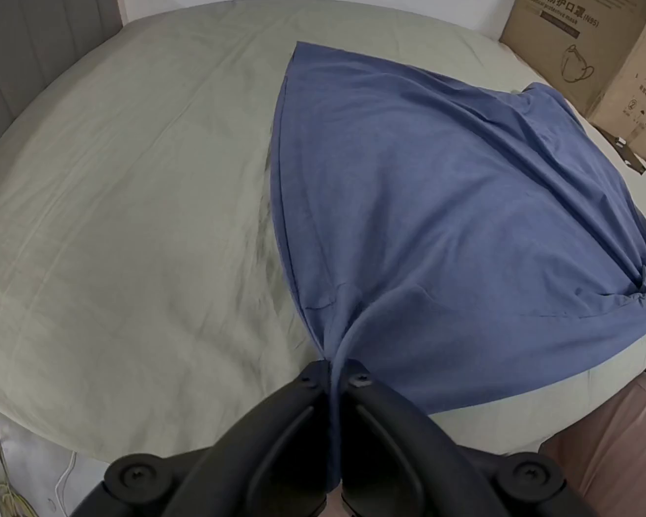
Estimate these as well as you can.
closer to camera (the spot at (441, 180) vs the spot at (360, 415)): spot at (360, 415)
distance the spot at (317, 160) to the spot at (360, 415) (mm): 215
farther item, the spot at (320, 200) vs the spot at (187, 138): spot at (187, 138)
